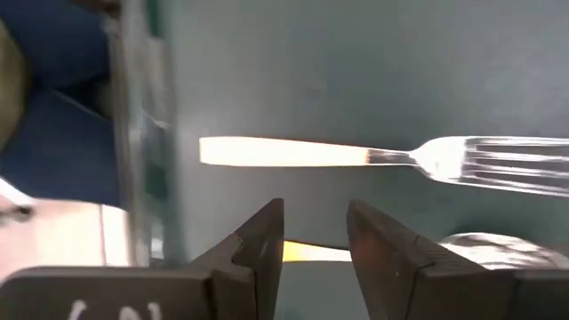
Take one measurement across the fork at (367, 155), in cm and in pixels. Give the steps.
Actual span ≈ 20.7 cm
Endpoints: (200, 145), (537, 166)
Span in the image = √((537 − 200)² + (166 − 145)²) = 338 px
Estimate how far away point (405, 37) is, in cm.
15.4
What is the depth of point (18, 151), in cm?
53.7
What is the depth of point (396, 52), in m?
0.156
